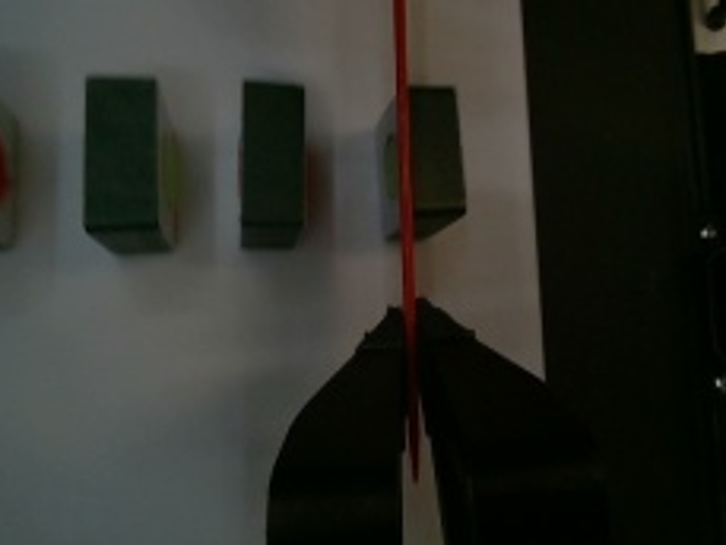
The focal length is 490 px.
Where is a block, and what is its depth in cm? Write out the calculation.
Position in the image: (274, 115)
Edges: (242, 166), (305, 166)
Apparent span = 305 - 242 = 63 px
Real span ≈ 1.6 cm
Distance from the camera = focal length × real span / apparent span = 490 × 1.6 / 63 = 12.4 cm
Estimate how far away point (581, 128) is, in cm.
18.4
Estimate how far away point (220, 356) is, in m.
0.146
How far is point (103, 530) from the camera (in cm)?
13.3
